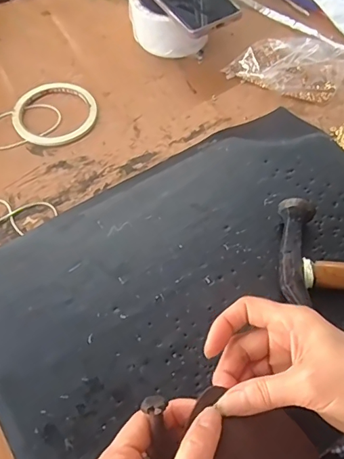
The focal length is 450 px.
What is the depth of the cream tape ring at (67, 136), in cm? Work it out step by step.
Edges: (11, 114), (98, 114)
Real size ≈ 10.1 cm
Size in the image = 98 - 11 = 87 px
Depth = focal length × real size / size in the image = 450 × 10.1 / 87 = 52.2 cm
